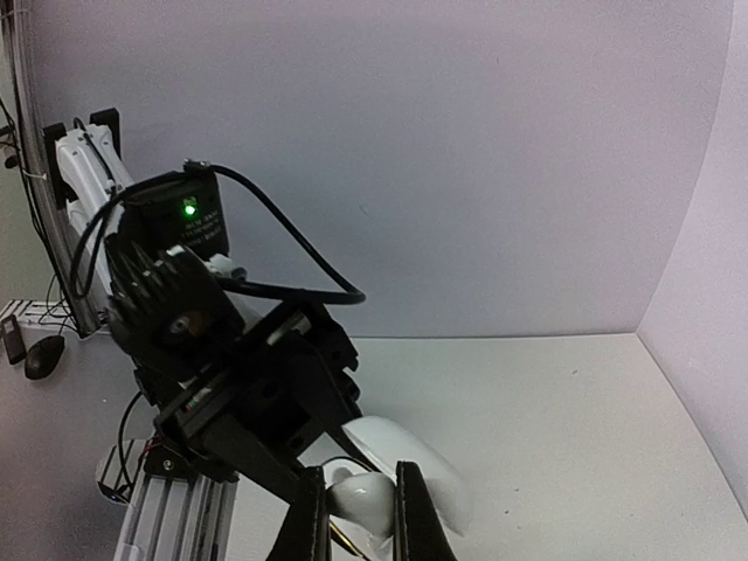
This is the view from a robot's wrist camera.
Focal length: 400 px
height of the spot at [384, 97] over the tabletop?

Approximately 38 centimeters.

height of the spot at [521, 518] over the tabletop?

Approximately 0 centimeters.

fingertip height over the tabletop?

Approximately 35 centimeters.

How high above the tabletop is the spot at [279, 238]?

Approximately 18 centimeters.

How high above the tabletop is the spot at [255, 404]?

Approximately 30 centimeters.

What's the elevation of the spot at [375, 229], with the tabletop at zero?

Approximately 19 centimeters.

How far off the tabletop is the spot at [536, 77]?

Approximately 43 centimeters.

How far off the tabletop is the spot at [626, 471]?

Approximately 0 centimeters.

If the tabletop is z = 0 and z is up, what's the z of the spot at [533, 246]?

Approximately 18 centimeters.

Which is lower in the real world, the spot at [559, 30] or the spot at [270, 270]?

The spot at [270, 270].

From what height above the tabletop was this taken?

Approximately 44 centimeters.

